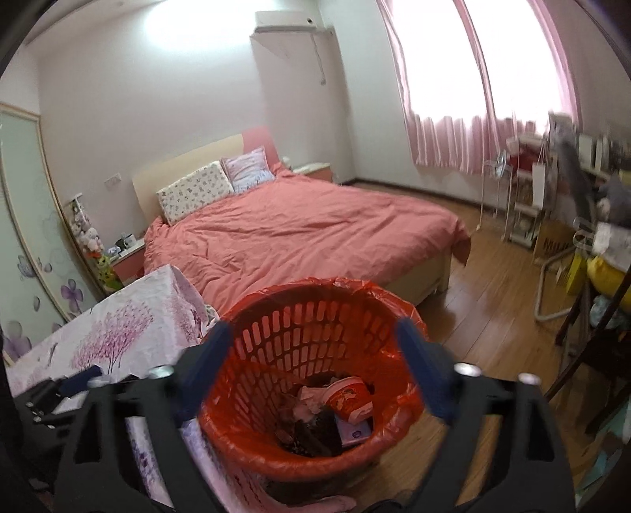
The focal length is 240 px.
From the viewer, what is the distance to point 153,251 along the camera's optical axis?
1395 mm

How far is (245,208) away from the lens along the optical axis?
1694 mm

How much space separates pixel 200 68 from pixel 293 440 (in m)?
2.842

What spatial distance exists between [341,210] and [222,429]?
1.155m

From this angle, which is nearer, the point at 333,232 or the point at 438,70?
the point at 333,232

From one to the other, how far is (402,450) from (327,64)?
3603 millimetres

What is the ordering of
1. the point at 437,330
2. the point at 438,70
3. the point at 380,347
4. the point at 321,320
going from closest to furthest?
1. the point at 380,347
2. the point at 321,320
3. the point at 437,330
4. the point at 438,70

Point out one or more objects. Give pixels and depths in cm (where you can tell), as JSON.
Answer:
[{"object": "orange-red basket", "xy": [300, 332], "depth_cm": 40.9}, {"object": "red paper cup", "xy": [349, 399], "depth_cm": 36.6}, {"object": "cluttered desk", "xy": [597, 172]}, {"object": "bed", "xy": [300, 233], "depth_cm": 113.2}, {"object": "wooden floor", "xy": [493, 300], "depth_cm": 106.0}]

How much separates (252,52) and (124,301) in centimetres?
277.8

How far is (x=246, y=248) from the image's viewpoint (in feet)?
3.660

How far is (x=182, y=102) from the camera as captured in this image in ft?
5.775

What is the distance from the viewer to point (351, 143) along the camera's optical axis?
9.760 feet

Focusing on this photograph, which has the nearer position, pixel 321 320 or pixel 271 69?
pixel 321 320

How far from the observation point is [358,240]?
93.0 centimetres

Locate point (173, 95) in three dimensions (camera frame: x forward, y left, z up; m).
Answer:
(1.678, 1.382, 1.568)

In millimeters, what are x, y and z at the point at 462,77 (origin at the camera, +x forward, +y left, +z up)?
(1361, -1250, 1525)

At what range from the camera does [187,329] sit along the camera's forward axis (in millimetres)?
361

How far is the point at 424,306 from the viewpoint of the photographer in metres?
1.179
